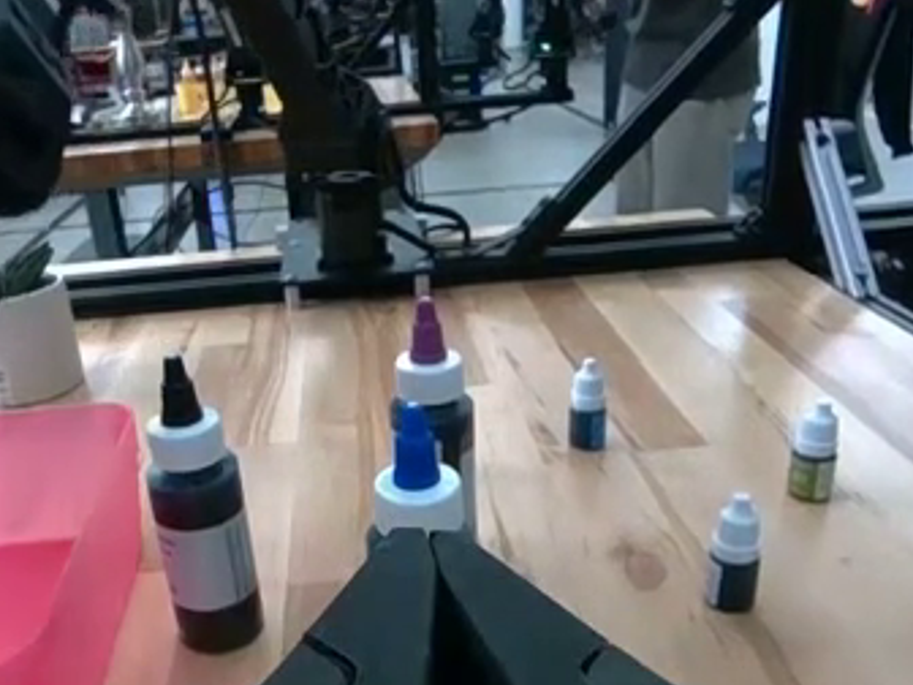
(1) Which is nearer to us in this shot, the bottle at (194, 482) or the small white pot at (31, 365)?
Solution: the bottle
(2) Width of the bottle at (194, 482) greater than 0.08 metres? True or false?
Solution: false
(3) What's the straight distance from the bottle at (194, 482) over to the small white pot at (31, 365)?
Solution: 0.317 metres
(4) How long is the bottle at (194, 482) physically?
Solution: 0.118 metres
